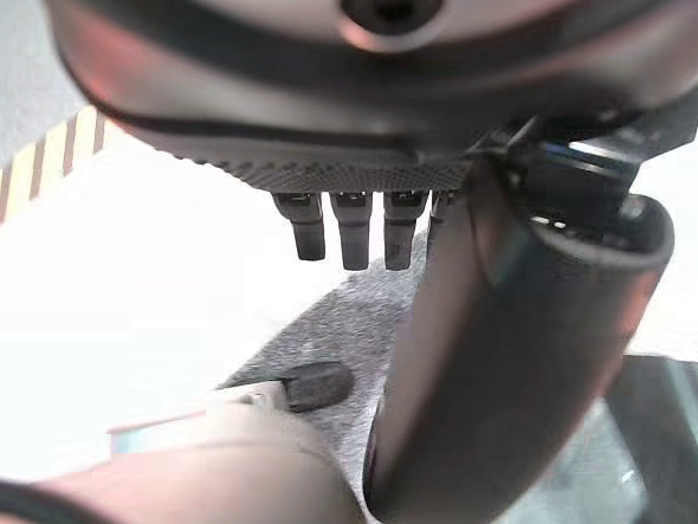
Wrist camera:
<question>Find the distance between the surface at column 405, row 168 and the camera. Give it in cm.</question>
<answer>about 6.7 cm</answer>
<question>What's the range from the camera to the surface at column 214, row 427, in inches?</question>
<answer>about 3.8 in</answer>
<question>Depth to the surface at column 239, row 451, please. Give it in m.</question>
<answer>about 0.087 m</answer>
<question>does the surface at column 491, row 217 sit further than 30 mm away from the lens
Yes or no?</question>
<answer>yes</answer>
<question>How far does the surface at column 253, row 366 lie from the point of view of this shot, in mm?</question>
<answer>about 576 mm</answer>
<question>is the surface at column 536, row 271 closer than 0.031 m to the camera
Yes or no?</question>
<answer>no</answer>
